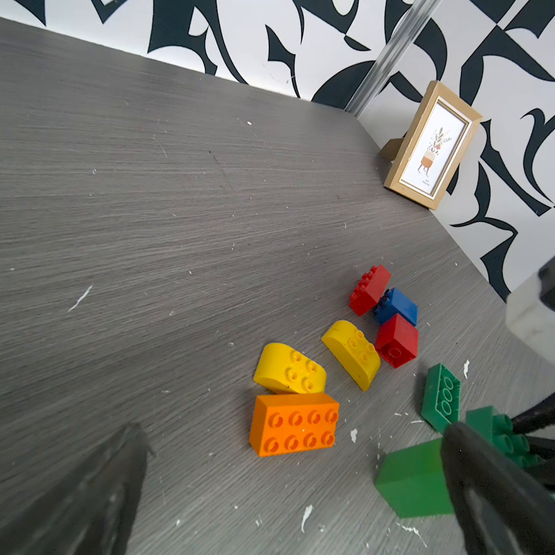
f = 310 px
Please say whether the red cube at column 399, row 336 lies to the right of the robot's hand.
yes

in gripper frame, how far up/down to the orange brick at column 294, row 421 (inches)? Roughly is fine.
Move 4 in down.

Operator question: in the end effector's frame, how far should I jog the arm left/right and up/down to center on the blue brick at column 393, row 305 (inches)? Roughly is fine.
To line the gripper up with the blue brick at column 393, row 305 in its own frame, it should move 5 in to the right and 4 in down.

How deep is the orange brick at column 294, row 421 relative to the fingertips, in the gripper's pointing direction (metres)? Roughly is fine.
About 0.09 m along the axis.

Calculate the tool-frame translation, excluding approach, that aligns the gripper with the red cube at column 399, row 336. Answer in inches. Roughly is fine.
The in-plane displacement from the gripper axis to the red cube at column 399, row 336 amounts to 5 in to the right and 5 in down.

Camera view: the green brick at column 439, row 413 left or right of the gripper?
Right, no doubt.

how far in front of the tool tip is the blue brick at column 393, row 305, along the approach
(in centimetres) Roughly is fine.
Close to 24 cm.

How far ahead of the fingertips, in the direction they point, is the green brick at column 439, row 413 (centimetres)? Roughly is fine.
About 15 cm.

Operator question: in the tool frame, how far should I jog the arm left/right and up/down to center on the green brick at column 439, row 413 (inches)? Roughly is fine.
Go 6 in to the right and 7 in down.

